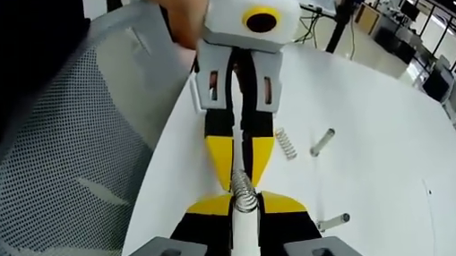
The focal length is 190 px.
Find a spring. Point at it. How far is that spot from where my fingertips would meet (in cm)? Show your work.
Where the fingertips would meet: pixel (245, 199), depth ≈ 12.5 cm
Spring: pixel (284, 141), depth ≈ 28.5 cm
Forward = object depth − fingertip depth = 28.5 − 12.5 = 16.0 cm
Right of the fingertips ≈ 6.5 cm
Down from the fingertips ≈ -1.6 cm
Distance = √(forward² + right² + down²) = √(16.0² + 6.5² + (-1.6)²) = 17.3 cm
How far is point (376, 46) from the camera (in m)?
3.655
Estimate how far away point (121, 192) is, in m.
0.198
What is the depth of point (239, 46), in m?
0.155
